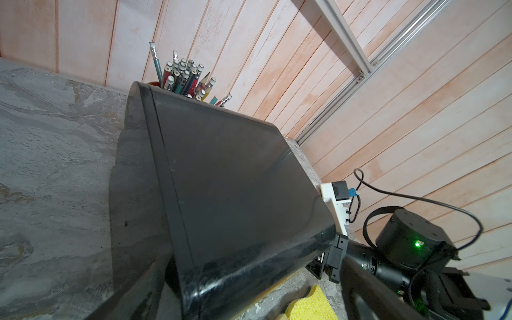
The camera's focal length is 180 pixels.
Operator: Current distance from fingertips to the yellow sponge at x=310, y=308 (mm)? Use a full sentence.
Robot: The yellow sponge at x=310, y=308 is located 307 mm from the end effector's fingertips.
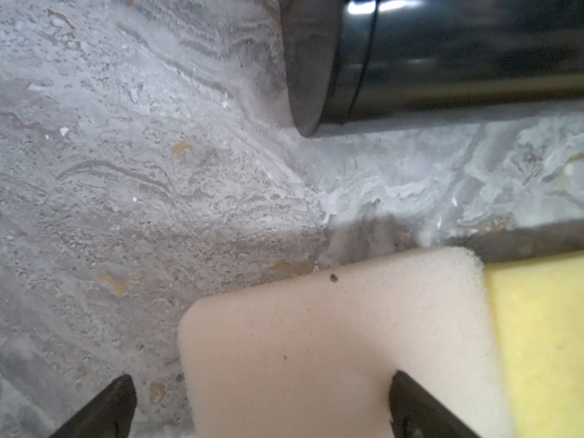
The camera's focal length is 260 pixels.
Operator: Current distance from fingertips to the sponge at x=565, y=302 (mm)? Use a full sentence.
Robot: The sponge at x=565, y=302 is located 119 mm from the end effector's fingertips.
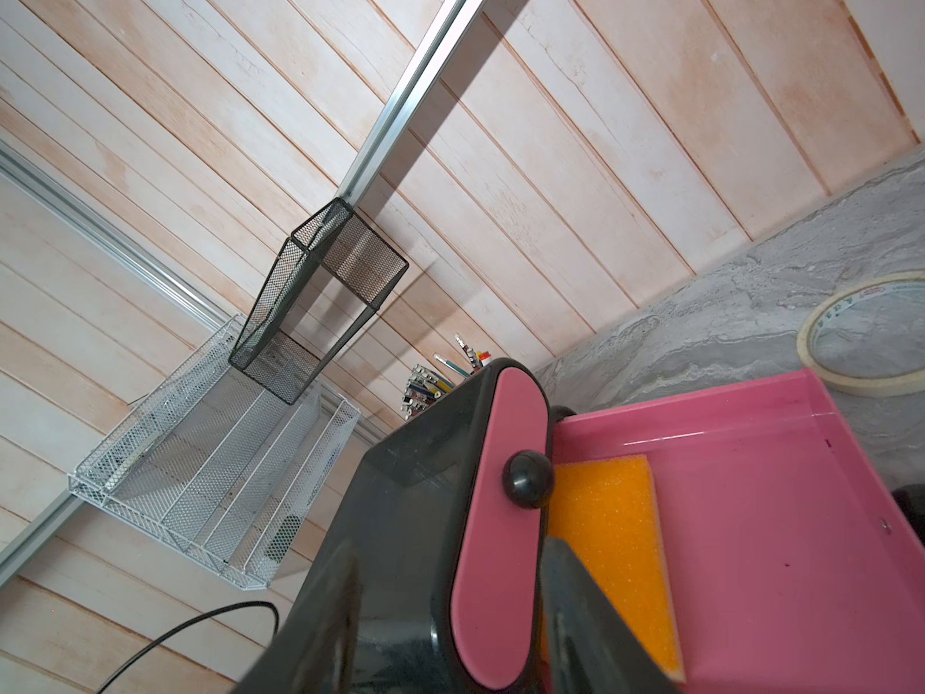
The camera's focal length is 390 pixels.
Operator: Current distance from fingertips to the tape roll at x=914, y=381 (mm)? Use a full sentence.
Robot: The tape roll at x=914, y=381 is located 312 mm from the end effector's fingertips.
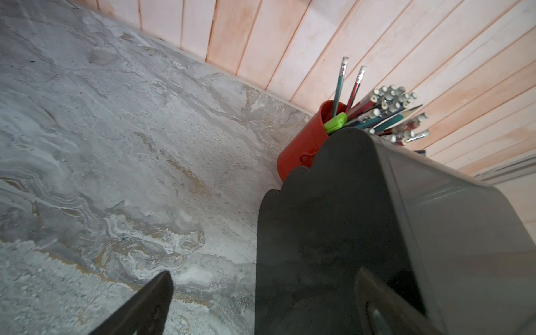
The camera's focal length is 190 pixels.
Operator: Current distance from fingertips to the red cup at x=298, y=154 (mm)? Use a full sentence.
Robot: The red cup at x=298, y=154 is located 191 mm from the end effector's fingertips.
